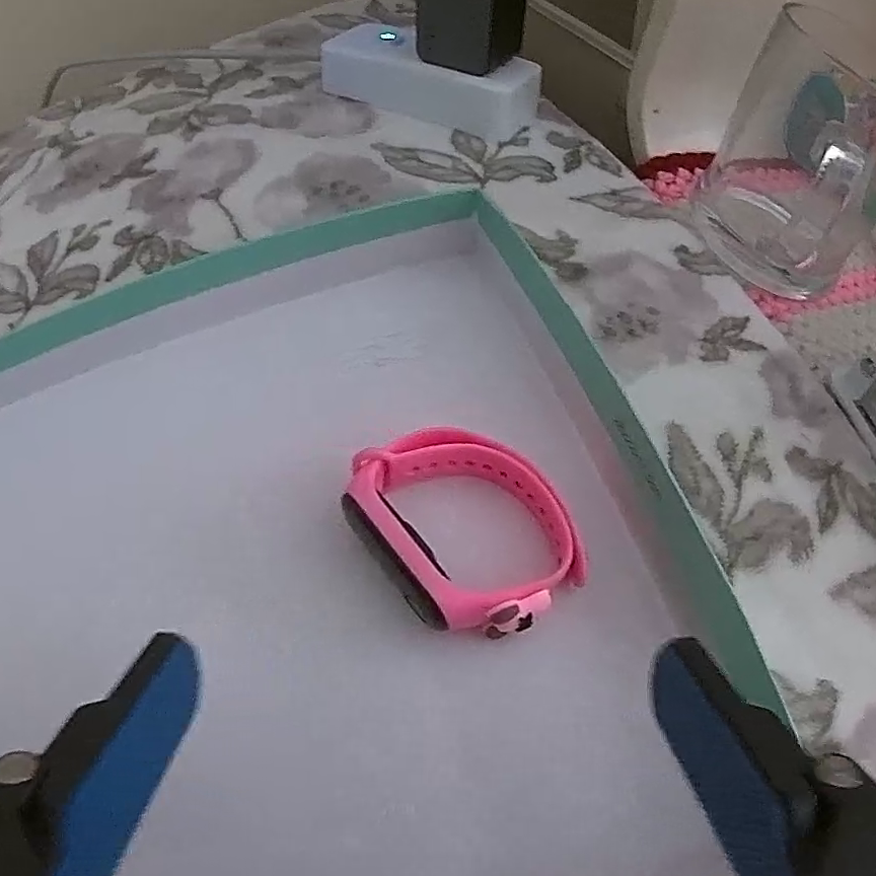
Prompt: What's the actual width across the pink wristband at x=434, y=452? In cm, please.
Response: Around 5 cm across.

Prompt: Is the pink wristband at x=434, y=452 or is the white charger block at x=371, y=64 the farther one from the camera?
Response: It would be the white charger block.

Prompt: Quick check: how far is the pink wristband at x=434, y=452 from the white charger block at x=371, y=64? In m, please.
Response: About 0.23 m.

